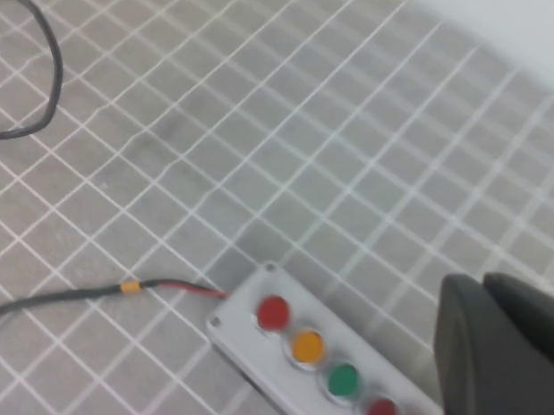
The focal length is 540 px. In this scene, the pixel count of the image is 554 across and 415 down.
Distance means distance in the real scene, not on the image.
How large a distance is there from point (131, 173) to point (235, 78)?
0.156 m

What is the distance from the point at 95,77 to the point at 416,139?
343 mm

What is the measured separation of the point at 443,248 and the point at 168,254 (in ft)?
0.833

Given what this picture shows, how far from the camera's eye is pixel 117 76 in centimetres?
57.8

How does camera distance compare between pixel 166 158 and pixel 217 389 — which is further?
pixel 166 158

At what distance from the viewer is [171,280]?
47.3cm

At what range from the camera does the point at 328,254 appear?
1.629 ft

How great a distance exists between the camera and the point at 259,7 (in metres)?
0.634

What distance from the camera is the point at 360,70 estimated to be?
0.598 metres

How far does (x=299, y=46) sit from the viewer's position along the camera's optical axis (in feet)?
2.000

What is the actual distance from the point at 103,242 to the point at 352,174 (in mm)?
245

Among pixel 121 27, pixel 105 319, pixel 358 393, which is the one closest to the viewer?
pixel 358 393

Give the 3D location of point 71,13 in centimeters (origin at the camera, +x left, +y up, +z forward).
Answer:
(23.2, 21.9, 61.5)

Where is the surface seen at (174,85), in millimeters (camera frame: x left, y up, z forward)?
(108, 130, 577)

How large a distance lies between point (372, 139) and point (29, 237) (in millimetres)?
342

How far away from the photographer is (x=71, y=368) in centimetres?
43.9

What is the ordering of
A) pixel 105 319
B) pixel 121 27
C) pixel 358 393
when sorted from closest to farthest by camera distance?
pixel 358 393 → pixel 105 319 → pixel 121 27

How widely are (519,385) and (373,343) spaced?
1.308ft

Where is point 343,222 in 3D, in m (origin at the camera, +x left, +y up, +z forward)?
(-0.063, -0.014, 0.512)

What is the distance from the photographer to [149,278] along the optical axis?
0.477 metres

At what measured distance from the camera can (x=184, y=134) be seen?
549mm

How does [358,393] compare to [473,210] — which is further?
[473,210]

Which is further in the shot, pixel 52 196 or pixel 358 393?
pixel 52 196
